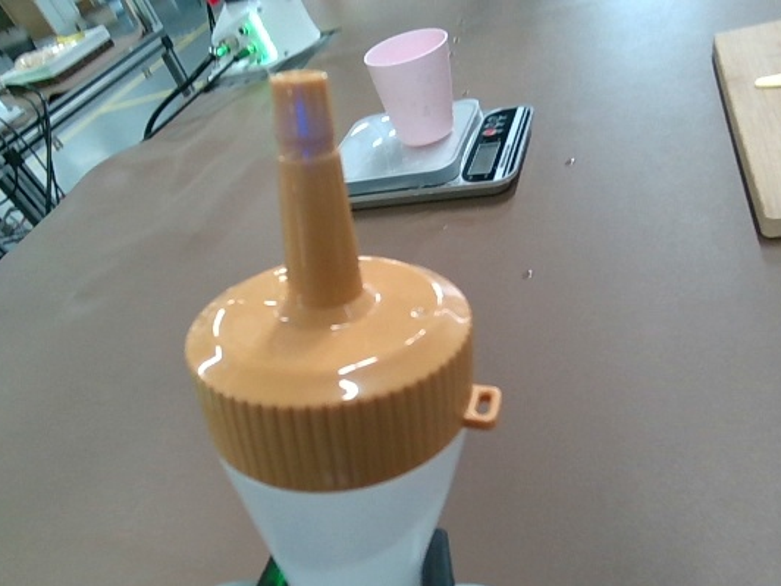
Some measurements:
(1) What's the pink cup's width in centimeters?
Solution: 6.6 centimetres
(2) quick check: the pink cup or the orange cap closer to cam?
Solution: the orange cap
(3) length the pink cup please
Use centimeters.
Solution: 10.0 centimetres
